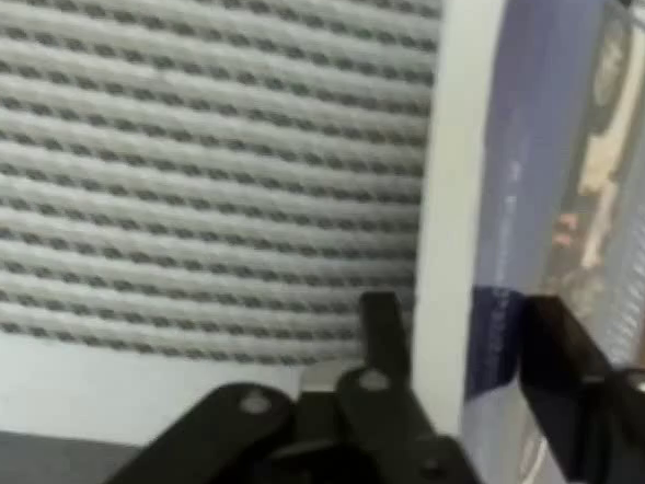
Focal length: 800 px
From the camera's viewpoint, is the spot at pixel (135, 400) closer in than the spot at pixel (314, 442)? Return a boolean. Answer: false
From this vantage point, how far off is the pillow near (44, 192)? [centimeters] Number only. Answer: 16.9
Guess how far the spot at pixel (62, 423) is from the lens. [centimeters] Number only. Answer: 18.3
